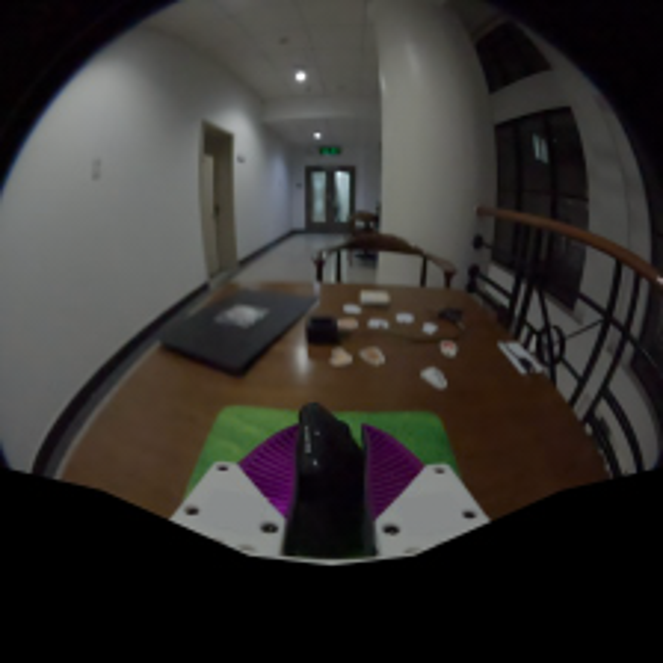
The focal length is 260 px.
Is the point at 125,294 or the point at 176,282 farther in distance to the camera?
the point at 176,282

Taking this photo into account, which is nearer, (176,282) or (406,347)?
(406,347)

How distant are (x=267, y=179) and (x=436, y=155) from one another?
13.163 ft

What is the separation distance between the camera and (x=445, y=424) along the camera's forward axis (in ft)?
0.878

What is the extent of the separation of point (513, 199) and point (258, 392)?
19.308 ft

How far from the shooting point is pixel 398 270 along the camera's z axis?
1713 mm

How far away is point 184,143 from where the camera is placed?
5.424 ft

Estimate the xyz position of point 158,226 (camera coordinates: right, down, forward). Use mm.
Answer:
(-1486, -892, 1708)

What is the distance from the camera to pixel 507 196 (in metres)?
3.959

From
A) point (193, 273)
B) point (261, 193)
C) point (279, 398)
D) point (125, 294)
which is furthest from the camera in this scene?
point (261, 193)

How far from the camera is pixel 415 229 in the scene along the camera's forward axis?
144.5 centimetres

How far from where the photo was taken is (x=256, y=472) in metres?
0.095

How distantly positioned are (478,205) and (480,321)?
1147 mm

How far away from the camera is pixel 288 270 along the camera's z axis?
11.401ft

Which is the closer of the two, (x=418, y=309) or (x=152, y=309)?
(x=418, y=309)

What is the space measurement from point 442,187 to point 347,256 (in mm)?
3009

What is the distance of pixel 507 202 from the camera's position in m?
4.019

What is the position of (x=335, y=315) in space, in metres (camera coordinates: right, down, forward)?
(0.008, -0.031, 0.524)

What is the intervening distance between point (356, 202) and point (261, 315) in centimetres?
633.0

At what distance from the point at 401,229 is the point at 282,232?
15.506ft

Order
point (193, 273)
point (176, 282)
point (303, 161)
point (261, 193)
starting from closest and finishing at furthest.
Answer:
1. point (176, 282)
2. point (193, 273)
3. point (261, 193)
4. point (303, 161)

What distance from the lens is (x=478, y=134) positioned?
39.53 inches

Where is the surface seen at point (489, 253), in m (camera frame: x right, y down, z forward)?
(1.059, -0.521, 1.449)
